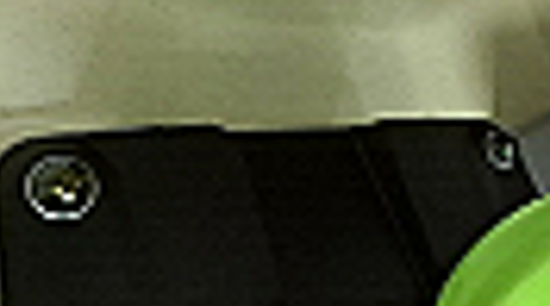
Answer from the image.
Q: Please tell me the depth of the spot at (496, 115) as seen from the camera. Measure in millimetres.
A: 1219 mm
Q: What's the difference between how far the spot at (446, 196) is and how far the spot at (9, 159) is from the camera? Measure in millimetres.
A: 190 mm
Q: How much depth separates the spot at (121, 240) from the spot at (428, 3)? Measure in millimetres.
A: 776 mm
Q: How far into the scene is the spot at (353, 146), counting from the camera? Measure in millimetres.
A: 694 mm
